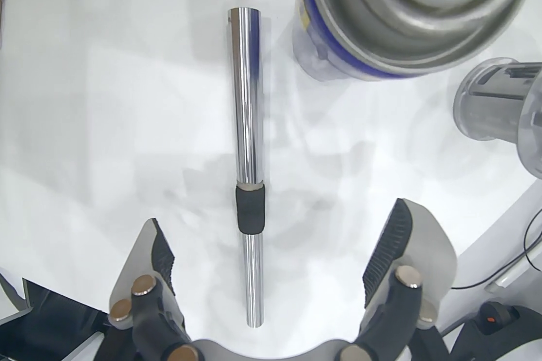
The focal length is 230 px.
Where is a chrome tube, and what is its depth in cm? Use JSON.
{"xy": [248, 129], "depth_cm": 13.5}
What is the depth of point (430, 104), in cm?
13.2
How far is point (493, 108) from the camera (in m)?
0.104
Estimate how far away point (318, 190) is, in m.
0.161
